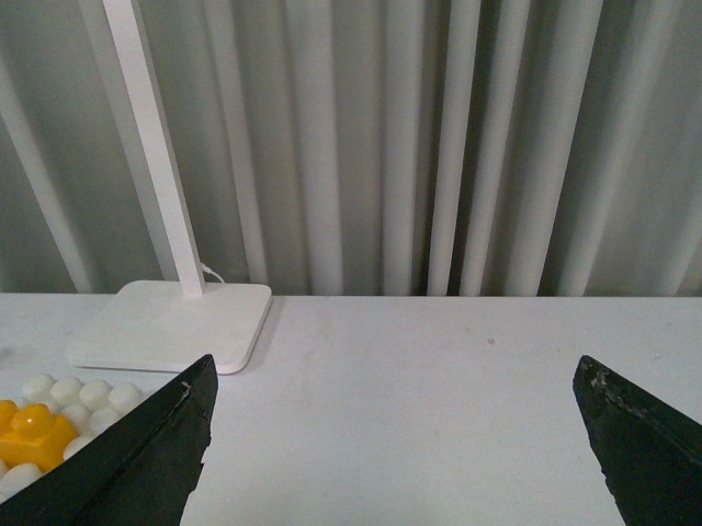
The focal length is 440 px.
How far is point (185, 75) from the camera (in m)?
0.525
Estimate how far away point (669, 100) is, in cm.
50.8
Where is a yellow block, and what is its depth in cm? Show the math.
Location: (35, 435)
Opposite edges: (34, 463), (40, 404)
Size in pixels = sqrt((40 - 34)**2 + (463 - 404)**2) = 59 px
Actual size ~ 4.5 cm
Distance = focal length * actual size / size in pixels = 440 * 4.5 / 59 = 33.6 cm
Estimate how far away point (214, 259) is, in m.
0.654
